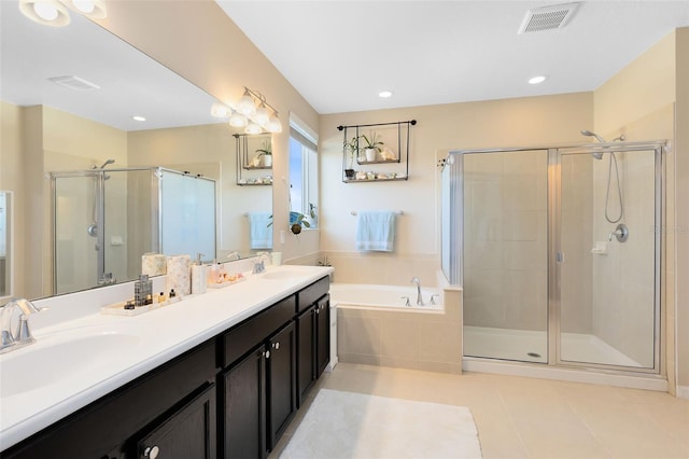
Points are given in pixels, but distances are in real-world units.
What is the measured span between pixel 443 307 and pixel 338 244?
1514mm

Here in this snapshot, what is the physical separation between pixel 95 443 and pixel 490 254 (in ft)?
10.4

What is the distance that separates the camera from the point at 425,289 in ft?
11.1

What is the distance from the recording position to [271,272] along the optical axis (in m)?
2.27

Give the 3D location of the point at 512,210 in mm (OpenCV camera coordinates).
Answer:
(1695, -190, 3059)

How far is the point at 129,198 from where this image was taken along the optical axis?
1308 millimetres

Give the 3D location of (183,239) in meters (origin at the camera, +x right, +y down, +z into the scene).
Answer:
(-0.88, 0.06, 1.66)

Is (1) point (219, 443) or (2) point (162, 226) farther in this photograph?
(2) point (162, 226)

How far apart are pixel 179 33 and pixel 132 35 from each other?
32 cm

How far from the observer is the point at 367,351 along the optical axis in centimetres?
266

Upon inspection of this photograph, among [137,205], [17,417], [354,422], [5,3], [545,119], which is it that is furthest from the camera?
[545,119]

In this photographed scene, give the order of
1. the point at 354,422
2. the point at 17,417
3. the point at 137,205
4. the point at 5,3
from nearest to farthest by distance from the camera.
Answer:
the point at 17,417 → the point at 5,3 → the point at 137,205 → the point at 354,422

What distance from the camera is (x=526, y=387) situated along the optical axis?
229cm

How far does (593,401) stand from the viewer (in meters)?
2.11

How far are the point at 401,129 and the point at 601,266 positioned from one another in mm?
2374

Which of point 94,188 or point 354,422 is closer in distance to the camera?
point 94,188

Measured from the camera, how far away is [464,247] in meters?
2.91

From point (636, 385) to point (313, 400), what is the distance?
2395mm

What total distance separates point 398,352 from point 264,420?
4.87 feet

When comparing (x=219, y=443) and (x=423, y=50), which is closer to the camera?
(x=219, y=443)

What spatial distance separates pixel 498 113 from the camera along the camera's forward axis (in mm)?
3266

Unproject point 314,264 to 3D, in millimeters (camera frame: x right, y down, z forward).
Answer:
(-346, 408, 3549)

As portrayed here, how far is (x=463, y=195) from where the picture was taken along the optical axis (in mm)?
2652
